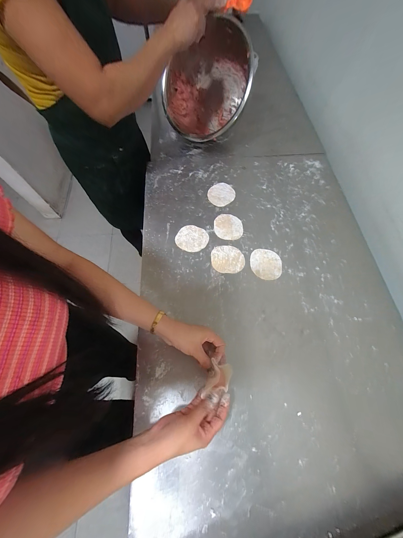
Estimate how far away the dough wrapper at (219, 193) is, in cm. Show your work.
Opposite edges: (207, 195), (235, 195)
Real size: about 8.8 cm
Apparent size = 235 - 207 = 28 px
Focal length: about 200 px
Depth = focal length * real size / apparent size = 200 * 8.8 / 28 = 62.9 cm
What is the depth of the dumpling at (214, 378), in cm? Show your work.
Opposite edges: (215, 360), (202, 399)
Real size: about 7.6 cm
Apparent size = sqrt((215 - 202)^2 + (399 - 360)^2) = 41 px
Depth = focal length * real size / apparent size = 200 * 7.6 / 41 = 37.1 cm
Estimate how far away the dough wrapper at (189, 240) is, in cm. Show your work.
Opposite edges: (174, 239), (209, 239)
Real size: about 9.4 cm
Apparent size = 209 - 174 = 35 px
Depth = focal length * real size / apparent size = 200 * 9.4 / 35 = 53.7 cm
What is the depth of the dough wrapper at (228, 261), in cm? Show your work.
Opposite edges: (210, 259), (244, 259)
Real size: about 8.9 cm
Apparent size = 244 - 210 = 34 px
Depth = focal length * real size / apparent size = 200 * 8.9 / 34 = 52.4 cm
